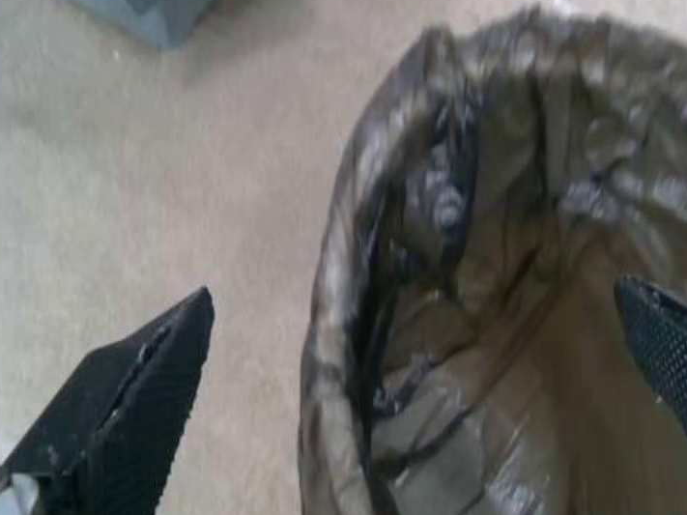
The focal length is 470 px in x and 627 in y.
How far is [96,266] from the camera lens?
0.460 meters

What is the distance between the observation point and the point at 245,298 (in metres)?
0.466

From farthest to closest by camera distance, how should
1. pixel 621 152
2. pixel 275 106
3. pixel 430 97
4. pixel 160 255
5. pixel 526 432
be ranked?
pixel 275 106 > pixel 160 255 > pixel 526 432 > pixel 621 152 > pixel 430 97

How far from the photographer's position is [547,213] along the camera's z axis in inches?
12.02

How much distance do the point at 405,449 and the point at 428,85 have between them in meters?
0.246

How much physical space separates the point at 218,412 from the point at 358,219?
0.283 m

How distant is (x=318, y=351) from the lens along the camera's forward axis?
0.559 ft

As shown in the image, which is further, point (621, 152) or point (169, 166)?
point (169, 166)

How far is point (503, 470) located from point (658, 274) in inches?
7.13

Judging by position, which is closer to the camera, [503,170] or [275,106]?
[503,170]

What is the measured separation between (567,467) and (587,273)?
5.15 inches

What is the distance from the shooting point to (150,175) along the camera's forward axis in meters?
0.507

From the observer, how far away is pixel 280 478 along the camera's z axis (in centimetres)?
40.5

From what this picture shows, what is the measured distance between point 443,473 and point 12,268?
0.412 meters

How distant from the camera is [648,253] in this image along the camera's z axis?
0.272 meters

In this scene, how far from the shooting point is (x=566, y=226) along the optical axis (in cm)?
30.6

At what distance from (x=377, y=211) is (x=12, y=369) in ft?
1.232

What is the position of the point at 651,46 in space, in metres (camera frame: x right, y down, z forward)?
(0.153, -0.079, 0.227)

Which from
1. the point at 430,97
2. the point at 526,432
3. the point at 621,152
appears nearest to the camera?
the point at 430,97

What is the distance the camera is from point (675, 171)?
0.237m

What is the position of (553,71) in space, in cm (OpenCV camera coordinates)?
(10.5, -7.0, 23.3)

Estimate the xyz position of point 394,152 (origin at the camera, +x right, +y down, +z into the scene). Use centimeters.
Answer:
(2.2, -3.4, 20.4)

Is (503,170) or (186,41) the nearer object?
(503,170)
